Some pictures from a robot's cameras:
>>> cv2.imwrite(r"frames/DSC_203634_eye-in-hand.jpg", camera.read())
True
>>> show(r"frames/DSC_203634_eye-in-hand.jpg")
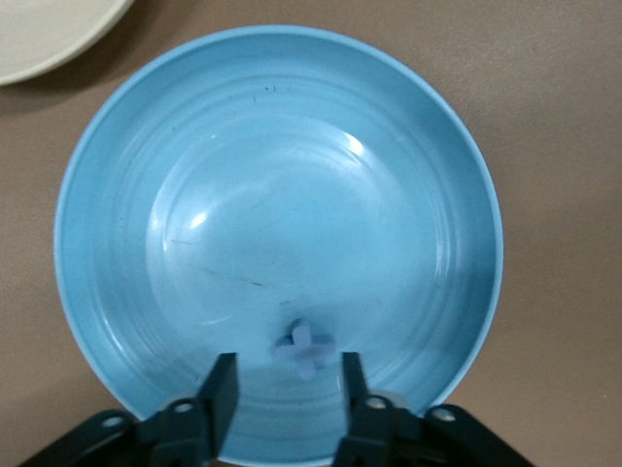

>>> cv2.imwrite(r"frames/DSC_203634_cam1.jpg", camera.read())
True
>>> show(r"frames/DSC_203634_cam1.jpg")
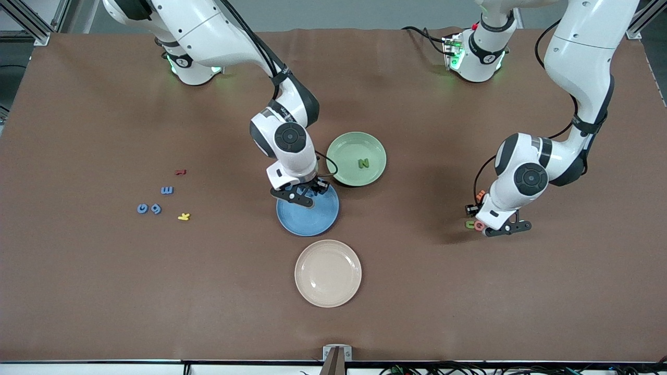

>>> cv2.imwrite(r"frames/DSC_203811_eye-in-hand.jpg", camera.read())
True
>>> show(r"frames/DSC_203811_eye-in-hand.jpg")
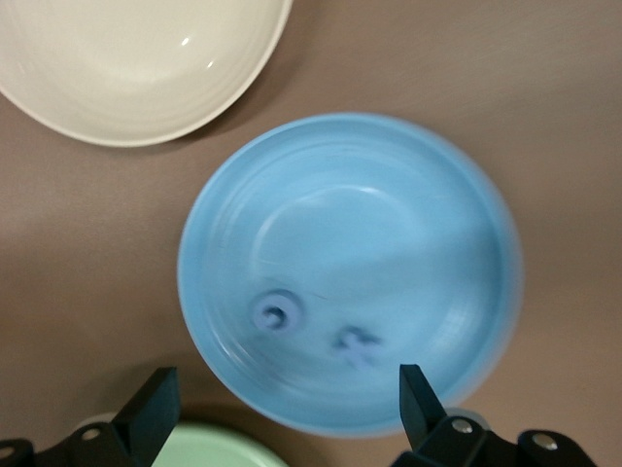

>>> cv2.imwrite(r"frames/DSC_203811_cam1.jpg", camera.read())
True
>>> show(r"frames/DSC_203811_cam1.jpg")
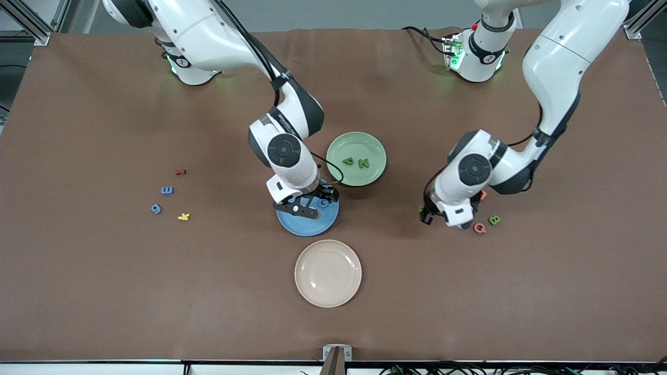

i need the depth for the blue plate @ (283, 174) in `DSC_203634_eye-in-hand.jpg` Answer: 180 mm, roughly.
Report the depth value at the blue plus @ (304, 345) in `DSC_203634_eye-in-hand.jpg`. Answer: Roughly 187 mm.
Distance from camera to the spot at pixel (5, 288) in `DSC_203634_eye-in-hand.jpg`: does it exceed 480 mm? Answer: No.
